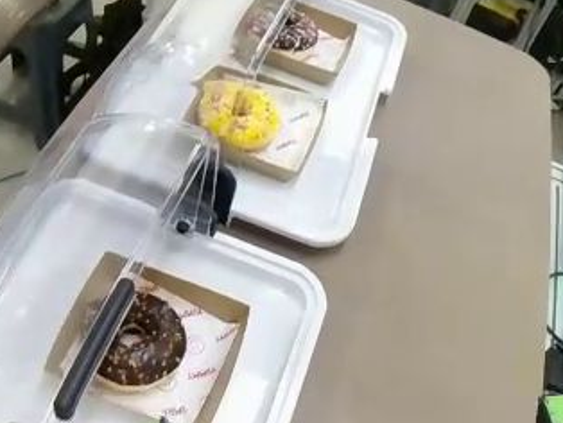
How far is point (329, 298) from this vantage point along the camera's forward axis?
688mm

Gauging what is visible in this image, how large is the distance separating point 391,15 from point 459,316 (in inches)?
24.20

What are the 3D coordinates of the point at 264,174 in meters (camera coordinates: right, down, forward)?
(-0.020, -0.043, 0.757)

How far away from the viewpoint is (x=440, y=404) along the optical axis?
64.2 cm

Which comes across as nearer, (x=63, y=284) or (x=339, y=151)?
(x=63, y=284)

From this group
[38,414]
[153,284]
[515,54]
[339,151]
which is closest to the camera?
[38,414]

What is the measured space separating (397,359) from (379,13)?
62.0 cm

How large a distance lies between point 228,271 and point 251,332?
7.0cm

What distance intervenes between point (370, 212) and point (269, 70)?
0.255 metres

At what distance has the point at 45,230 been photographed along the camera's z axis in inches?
24.53

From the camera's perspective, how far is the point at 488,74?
1.088 m

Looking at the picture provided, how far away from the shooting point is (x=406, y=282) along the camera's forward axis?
73.2cm

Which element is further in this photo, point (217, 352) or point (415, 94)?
point (415, 94)

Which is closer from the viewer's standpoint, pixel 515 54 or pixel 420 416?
pixel 420 416

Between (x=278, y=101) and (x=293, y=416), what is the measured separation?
42.4 cm

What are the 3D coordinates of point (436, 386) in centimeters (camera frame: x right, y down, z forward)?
(16.3, 18.3, 65.5)

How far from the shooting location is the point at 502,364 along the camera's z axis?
689mm

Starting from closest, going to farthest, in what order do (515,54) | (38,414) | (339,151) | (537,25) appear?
(38,414) < (339,151) < (515,54) < (537,25)

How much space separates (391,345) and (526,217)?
32.3 centimetres

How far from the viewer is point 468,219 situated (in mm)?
828

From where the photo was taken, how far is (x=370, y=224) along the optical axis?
77.7 cm

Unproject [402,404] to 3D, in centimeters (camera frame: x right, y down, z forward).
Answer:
(12.2, 19.4, 63.1)

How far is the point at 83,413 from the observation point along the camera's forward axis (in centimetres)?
51.5
